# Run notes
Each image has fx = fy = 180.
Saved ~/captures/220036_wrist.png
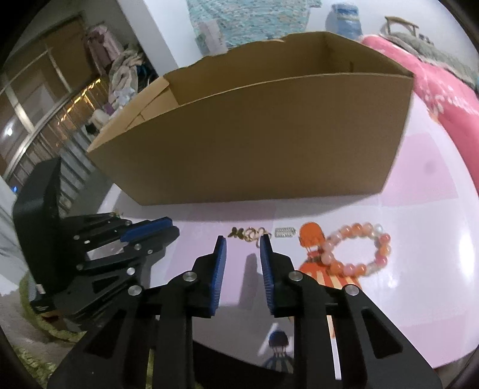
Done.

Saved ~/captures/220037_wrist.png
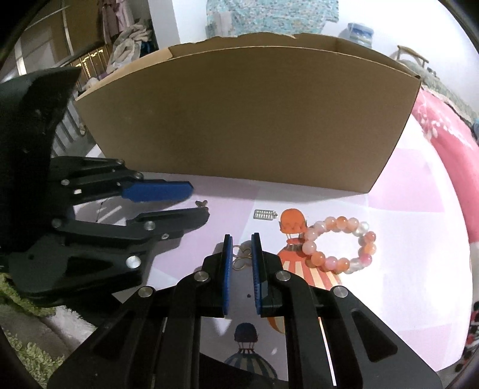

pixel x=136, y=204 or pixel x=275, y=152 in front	pixel x=275, y=152
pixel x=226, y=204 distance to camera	0.150 metres
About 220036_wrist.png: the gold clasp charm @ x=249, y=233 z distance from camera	0.158 metres
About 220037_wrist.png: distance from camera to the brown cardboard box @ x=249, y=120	0.112 metres
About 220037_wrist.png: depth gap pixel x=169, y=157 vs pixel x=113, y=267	0.090 metres
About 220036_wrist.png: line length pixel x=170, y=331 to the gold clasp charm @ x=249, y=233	0.119 metres
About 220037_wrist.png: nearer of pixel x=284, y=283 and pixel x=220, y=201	pixel x=284, y=283
